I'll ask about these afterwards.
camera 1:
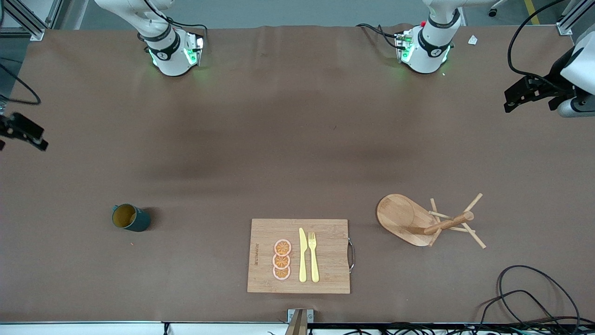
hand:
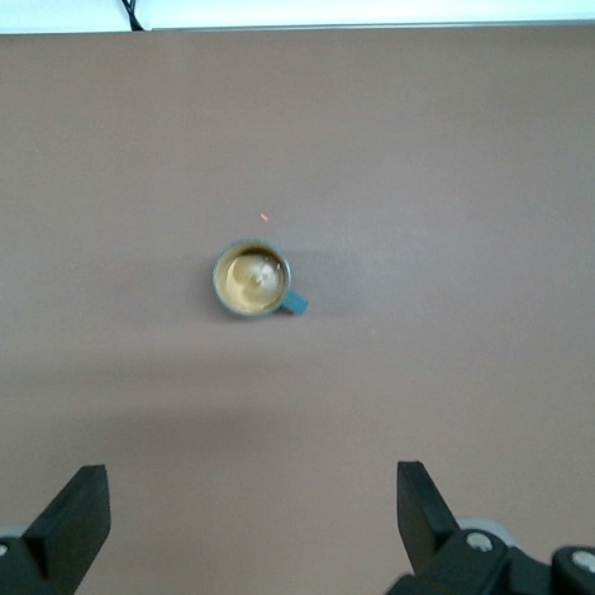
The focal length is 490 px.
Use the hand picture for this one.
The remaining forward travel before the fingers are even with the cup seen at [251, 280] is 43 cm.
